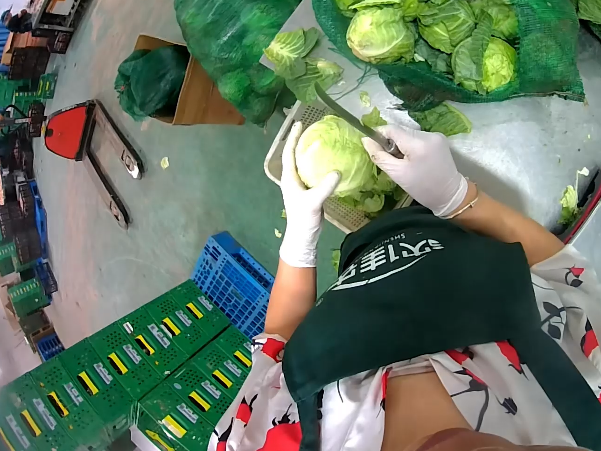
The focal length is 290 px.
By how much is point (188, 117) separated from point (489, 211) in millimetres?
1187

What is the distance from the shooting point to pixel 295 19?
58.6cm

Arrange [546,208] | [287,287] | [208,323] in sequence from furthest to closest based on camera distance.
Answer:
1. [208,323]
2. [546,208]
3. [287,287]

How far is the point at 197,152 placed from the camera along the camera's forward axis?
166.7cm

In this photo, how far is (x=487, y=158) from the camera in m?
0.496

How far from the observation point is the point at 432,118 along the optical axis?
517 millimetres

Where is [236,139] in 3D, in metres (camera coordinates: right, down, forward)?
(-0.363, -0.468, 1.525)

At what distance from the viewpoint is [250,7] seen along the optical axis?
71.1 centimetres

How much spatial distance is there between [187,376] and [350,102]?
4.700ft

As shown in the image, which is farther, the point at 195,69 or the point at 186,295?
the point at 186,295

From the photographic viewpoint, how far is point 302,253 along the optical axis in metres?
0.392

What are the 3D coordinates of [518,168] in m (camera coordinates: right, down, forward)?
(0.454, -0.119, 0.469)

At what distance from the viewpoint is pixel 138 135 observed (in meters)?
1.875

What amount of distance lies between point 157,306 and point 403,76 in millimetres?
1598

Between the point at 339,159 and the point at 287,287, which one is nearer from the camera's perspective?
the point at 339,159

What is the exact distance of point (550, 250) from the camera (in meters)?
0.262

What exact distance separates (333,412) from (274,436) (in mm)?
60

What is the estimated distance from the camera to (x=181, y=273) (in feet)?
6.463

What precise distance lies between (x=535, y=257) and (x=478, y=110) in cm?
36.1

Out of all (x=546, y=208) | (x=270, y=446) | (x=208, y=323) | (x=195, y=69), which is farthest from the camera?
(x=208, y=323)

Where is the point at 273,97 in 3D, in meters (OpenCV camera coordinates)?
(-0.102, -0.424, 0.894)

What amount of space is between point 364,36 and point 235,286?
1.504m

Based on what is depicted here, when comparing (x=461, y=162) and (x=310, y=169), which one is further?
(x=461, y=162)
